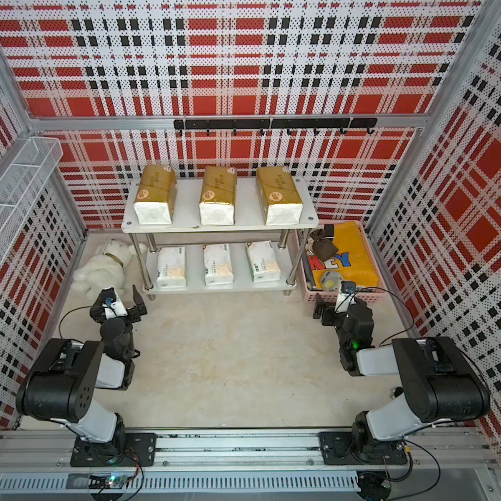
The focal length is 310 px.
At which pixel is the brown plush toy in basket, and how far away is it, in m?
(324, 249), 1.044 m
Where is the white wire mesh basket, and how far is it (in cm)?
(3, 211), 75.7 cm
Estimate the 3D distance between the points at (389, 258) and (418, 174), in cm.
32.4
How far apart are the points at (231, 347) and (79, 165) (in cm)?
79.7
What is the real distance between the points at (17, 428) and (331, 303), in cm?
90.5
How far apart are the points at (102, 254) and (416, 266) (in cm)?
105.2
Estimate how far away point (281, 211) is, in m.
0.726
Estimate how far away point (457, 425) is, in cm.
83.0
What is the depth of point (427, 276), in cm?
96.5
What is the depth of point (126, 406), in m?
0.828
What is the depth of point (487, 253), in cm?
75.0
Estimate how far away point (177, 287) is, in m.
0.976
